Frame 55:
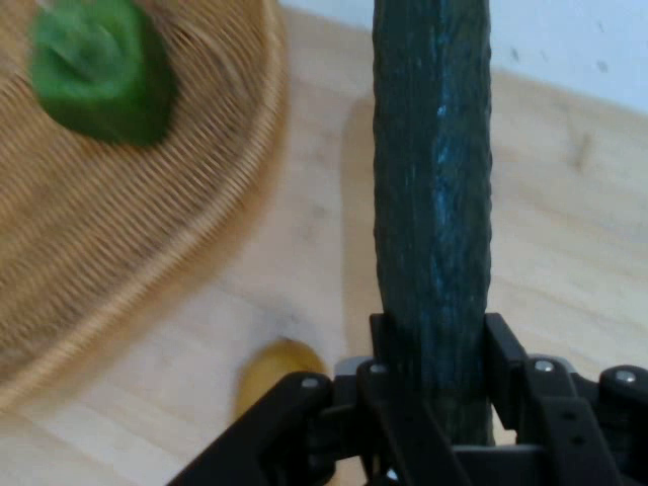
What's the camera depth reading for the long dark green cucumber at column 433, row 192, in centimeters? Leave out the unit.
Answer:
15.6
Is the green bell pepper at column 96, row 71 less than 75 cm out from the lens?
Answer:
yes
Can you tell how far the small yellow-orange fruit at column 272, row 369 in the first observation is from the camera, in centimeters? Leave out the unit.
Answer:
31.0
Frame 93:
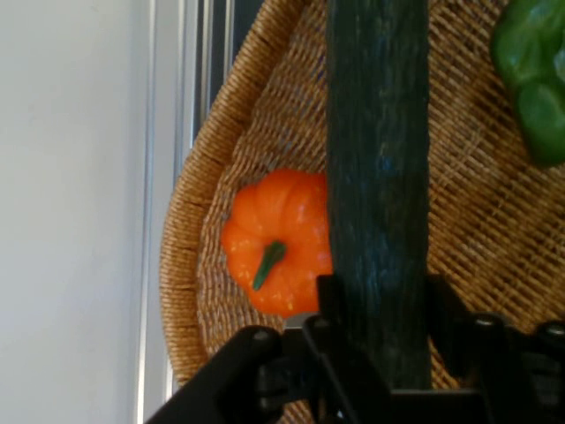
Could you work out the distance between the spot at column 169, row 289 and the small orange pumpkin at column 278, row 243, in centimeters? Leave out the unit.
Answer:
7.1
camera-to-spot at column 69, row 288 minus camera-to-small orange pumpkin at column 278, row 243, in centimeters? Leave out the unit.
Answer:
13.6
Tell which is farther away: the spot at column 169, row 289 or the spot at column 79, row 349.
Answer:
spot at column 79, row 349
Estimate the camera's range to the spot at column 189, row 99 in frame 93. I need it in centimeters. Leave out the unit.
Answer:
40.6
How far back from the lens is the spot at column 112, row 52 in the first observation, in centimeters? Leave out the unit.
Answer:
33.7
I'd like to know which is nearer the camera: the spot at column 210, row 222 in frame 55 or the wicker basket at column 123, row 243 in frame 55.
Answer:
spot at column 210, row 222 in frame 55
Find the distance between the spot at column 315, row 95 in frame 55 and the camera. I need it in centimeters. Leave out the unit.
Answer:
41.2
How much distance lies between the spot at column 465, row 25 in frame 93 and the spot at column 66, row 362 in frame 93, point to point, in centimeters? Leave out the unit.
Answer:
37.1
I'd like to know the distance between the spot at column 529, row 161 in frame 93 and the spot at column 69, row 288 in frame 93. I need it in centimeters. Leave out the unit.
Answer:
33.8
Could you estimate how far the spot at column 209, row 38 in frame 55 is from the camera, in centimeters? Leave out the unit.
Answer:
41.9
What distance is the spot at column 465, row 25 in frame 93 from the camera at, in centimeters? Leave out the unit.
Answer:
26.6
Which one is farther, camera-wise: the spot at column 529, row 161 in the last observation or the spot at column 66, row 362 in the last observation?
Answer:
spot at column 66, row 362 in the last observation
